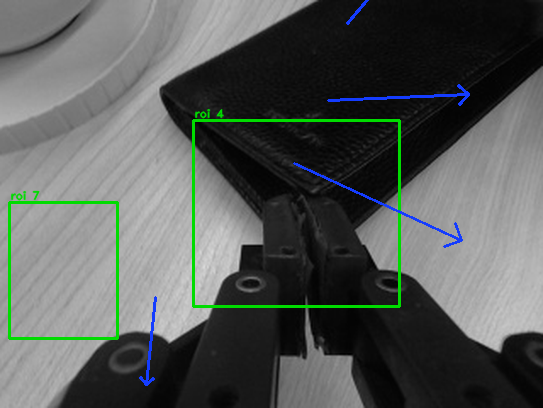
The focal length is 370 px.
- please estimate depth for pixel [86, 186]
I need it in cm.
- 14.7 cm
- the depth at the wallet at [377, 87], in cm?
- 12.9 cm
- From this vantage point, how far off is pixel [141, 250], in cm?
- 13.9 cm
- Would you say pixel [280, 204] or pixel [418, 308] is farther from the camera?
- Pixel [280, 204]
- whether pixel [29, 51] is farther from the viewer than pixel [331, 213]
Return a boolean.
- True
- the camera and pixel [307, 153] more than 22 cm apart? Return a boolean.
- False
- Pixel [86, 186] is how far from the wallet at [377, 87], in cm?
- 11.9 cm
